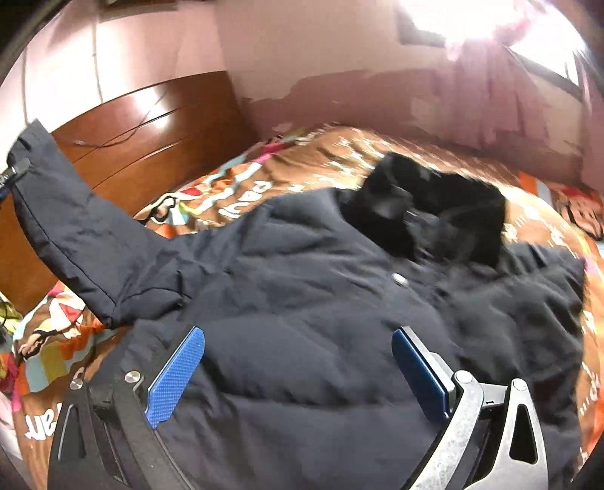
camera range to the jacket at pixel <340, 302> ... 22.9 cm
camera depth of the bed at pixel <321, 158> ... 59.2 cm
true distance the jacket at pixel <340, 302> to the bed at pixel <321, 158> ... 48.7 cm
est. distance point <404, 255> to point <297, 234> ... 14.0 cm
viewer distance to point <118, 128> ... 53.8 cm
